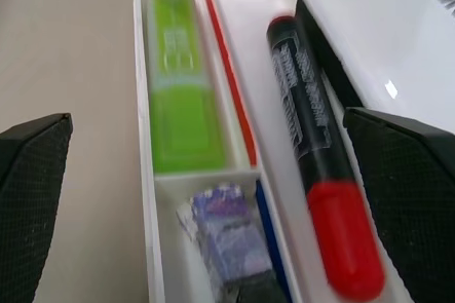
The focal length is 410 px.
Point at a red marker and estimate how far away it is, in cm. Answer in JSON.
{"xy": [342, 227], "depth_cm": 13.5}
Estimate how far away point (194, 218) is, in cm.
14.4
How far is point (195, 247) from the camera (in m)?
0.15
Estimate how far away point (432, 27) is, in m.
0.17
